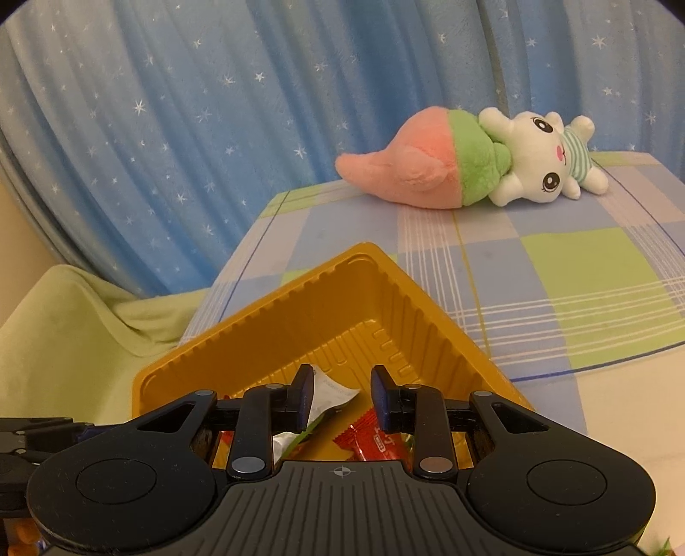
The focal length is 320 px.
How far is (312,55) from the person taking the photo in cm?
45.6

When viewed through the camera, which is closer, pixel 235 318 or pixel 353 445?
pixel 353 445

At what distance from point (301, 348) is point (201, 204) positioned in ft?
1.975

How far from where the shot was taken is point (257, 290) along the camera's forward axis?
0.410 meters

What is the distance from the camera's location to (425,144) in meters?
0.332

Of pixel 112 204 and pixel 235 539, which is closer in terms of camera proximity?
pixel 235 539

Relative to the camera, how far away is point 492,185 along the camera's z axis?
1.102 feet

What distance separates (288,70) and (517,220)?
0.478 m

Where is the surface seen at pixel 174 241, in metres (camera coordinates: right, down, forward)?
(-0.520, -0.170, 0.893)

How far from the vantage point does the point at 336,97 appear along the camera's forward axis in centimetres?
52.0

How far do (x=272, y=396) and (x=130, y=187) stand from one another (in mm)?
957

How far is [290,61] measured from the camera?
1.556 ft

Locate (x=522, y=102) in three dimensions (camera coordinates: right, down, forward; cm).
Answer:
(32.8, -35.3, 43.6)

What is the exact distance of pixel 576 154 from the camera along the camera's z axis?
0.310 meters

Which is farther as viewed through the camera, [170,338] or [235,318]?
[170,338]

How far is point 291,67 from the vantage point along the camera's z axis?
0.483 metres

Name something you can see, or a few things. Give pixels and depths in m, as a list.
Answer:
- plush toy (470, 167): 0.323 m

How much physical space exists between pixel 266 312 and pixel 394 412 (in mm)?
203
